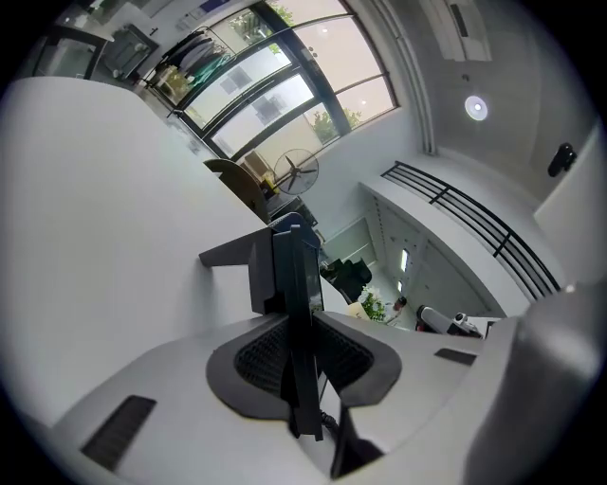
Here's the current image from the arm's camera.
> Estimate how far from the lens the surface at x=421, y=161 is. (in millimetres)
2839 millimetres.
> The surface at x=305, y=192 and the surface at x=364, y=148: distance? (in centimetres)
176.6 centimetres.
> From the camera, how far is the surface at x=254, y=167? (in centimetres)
238.4 centimetres.
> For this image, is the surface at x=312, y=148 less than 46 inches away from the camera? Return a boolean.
False
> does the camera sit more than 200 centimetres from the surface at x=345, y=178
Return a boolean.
True
